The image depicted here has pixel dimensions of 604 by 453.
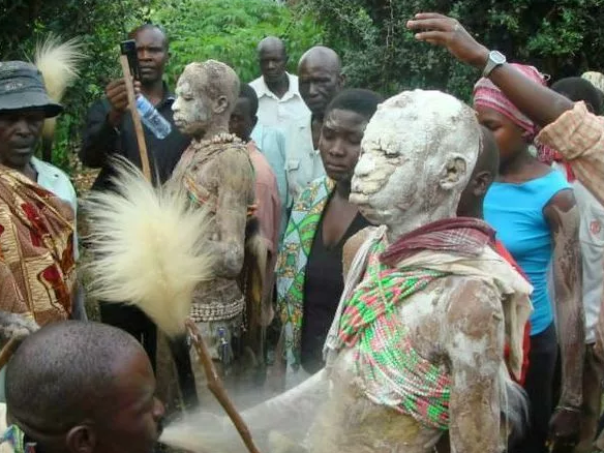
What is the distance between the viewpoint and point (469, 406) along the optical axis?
257 cm

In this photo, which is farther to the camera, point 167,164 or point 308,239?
point 167,164

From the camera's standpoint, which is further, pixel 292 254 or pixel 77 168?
pixel 77 168

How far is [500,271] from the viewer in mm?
2669

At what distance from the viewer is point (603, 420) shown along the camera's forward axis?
4.95 metres

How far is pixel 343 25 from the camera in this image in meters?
11.9

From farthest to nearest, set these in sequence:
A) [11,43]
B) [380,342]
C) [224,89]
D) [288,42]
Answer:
1. [288,42]
2. [11,43]
3. [224,89]
4. [380,342]

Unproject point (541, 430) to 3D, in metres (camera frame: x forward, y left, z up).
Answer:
(4.19, -1.03, -0.88)

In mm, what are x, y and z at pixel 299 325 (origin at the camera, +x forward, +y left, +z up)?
(4277, 11, -433)

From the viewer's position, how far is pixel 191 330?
258 centimetres

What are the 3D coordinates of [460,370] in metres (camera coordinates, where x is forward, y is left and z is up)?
(2.58, -0.42, -0.38)

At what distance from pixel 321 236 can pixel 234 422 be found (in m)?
1.74

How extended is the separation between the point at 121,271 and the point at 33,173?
0.90 m

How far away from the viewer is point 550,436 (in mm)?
4083

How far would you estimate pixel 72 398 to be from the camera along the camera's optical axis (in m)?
2.08

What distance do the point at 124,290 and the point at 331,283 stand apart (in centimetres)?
87

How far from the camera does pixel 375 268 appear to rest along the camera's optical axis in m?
2.85

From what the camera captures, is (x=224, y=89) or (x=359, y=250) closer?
(x=359, y=250)

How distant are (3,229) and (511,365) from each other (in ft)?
7.51

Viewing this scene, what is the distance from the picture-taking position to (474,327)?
2.57 m

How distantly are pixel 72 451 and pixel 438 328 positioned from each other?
1.03 meters

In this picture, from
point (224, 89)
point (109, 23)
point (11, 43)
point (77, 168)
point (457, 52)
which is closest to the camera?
point (457, 52)

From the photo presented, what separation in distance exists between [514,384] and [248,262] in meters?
2.29
